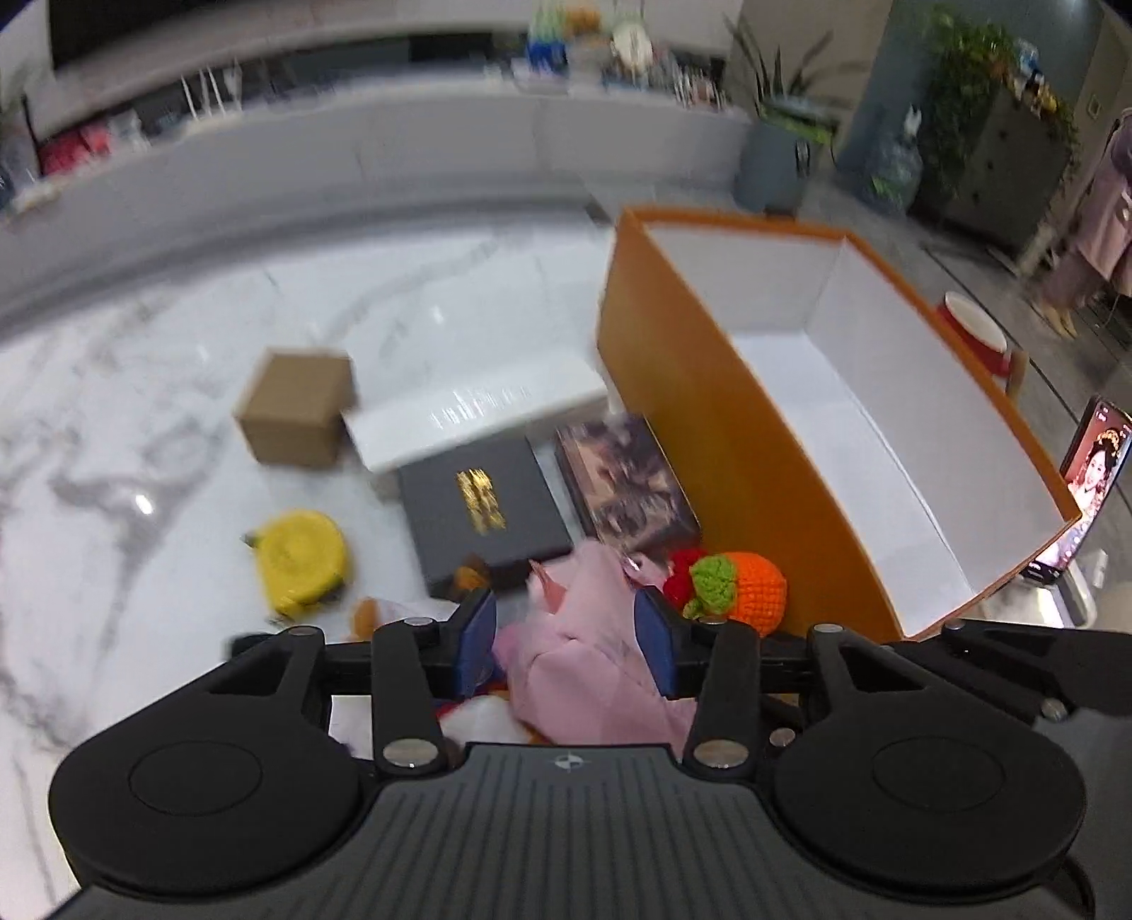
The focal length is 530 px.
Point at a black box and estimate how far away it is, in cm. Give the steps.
Position in the image: (481, 496)
Edges: (414, 542), (551, 496)
Size in pixels = sqrt((551 - 414)**2 + (542 - 496)**2) = 145 px
True size ~ 6.5 cm
Distance = focal length * true size / size in pixels = 530 * 6.5 / 145 = 23.8 cm
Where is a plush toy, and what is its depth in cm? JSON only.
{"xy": [741, 586], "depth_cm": 18.4}
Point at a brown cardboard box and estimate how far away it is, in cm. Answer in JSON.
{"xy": [292, 407], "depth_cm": 23.5}
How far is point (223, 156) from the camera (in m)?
1.028
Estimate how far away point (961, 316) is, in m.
0.373
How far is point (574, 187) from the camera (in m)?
1.439
